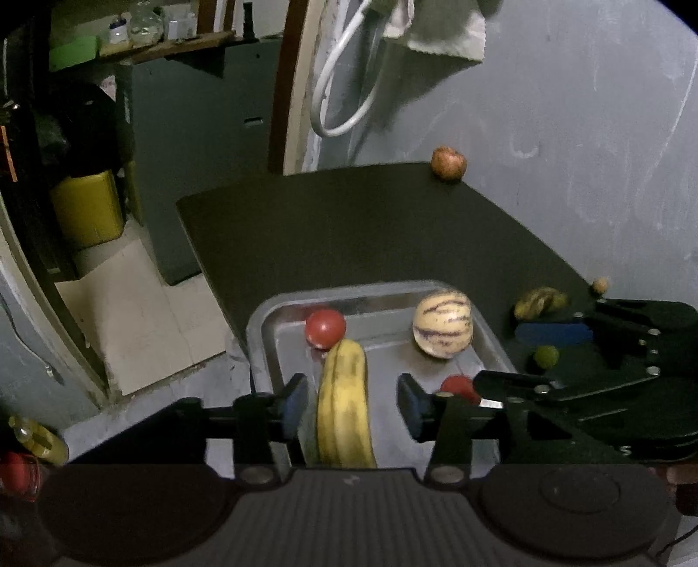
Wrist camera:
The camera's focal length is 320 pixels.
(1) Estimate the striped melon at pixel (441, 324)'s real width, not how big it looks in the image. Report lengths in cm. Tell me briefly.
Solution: Close to 5 cm.
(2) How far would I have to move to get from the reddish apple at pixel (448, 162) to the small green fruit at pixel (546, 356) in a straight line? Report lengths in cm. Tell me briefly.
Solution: 37 cm
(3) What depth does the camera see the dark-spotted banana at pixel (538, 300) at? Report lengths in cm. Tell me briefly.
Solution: Looks like 30 cm.
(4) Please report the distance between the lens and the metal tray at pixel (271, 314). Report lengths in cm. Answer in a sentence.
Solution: It's roughly 24 cm from the lens.
